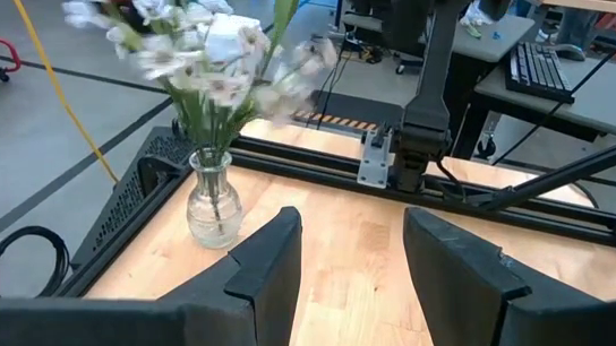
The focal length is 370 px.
Give an estimate of the distance between the white flowers seen at column 199, row 43 and the spot at column 277, row 131.

Estimated: 45.4 centimeters.

Could you figure out which of the spot at column 173, row 171 and the white flowers seen at column 199, row 43 is farther away?

The spot at column 173, row 171 is further.

Between the spot at column 109, row 283 and the spot at column 70, row 207, what's the distance?

Estimated: 171.8 centimeters.

Estimate how far from the lens the spot at column 3, row 164 is.

Approximately 211.8 centimeters.

Relative to the spot at column 410, row 19, how far back does the spot at column 277, row 131 sit?

Around 52.7 centimeters, I think.

